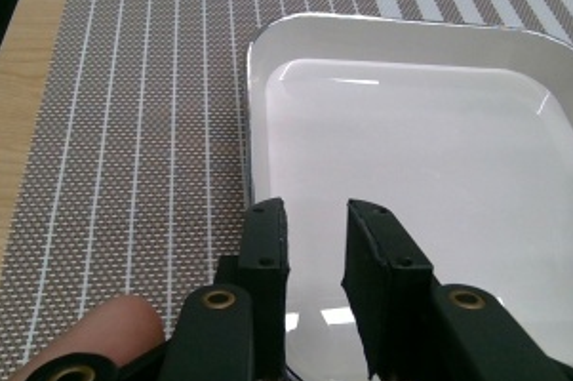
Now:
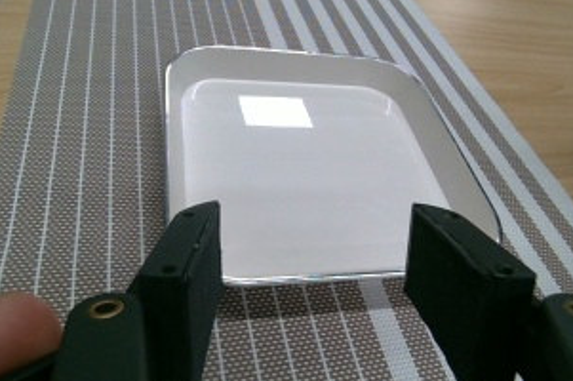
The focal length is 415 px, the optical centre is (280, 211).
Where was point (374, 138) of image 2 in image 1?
[522, 149]
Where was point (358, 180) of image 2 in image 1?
[505, 216]
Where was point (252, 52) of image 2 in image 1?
[359, 22]
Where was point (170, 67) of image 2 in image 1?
[252, 44]
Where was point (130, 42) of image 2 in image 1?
[197, 5]
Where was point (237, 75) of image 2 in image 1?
[335, 52]
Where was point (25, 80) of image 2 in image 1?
[67, 60]
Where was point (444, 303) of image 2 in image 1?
on the gripper
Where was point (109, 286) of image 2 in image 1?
hidden
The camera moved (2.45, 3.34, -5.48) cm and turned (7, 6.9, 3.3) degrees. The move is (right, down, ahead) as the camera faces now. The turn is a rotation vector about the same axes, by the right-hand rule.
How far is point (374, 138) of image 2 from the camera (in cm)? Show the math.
In image 1: (522, 149)
Lens distortion: small
With the camera's turn undone = (522, 149) rotated by (-7, -6.9, -3.3) degrees = (455, 191)
Shift in x = 455 - 374 = 81 px
Pixels from centre = 455 - 280 = 175 px
Depth = (focal length * move right - pixels from centre * move ahead) / shift = (415 * 2.45 - 175 * (-5.48)) / 81 = (1016.75 - (-959)) / 81 = 1975.75 / 81 = 24.4 cm
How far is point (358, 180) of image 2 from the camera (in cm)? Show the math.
In image 1: (505, 216)
Lens distortion: small
With the camera's turn undone = (505, 216) rotated by (-7, -6.9, -3.3) degrees = (447, 254)
Shift in x = 447 - 358 = 89 px
Pixels from centre = 447 - 280 = 167 px
Depth = (focal length * move right - pixels from centre * move ahead) / shift = (415 * 2.45 - 167 * (-5.48)) / 89 = (1016.75 - (-915.16)) / 89 = 1931.91 / 89 = 21.7 cm
